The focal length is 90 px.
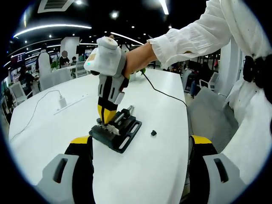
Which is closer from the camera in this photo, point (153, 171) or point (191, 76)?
point (153, 171)

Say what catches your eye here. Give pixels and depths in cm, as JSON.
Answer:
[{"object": "vise", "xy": [117, 132], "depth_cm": 23.7}, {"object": "stopper", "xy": [154, 133], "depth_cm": 28.5}]

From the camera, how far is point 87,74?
2.924 metres

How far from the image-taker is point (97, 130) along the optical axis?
22.6 centimetres

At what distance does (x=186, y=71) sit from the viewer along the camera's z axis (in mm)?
2883

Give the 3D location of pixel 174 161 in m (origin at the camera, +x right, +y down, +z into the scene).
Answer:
(0.099, 0.174, 0.195)

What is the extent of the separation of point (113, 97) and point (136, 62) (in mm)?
98

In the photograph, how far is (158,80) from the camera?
98.0 centimetres

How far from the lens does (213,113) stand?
26.4 cm

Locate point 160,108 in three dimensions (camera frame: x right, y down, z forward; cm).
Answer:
(10.5, 4.7, 45.3)

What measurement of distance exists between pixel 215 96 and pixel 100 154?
487 millimetres

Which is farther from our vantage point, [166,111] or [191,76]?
[191,76]

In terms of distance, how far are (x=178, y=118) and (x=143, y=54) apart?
12.58 inches

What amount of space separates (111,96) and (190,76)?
3192 millimetres

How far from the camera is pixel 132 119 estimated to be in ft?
1.066

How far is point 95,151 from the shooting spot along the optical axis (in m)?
0.204

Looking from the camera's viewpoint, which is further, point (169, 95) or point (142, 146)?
point (169, 95)

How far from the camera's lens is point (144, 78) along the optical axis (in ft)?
3.308
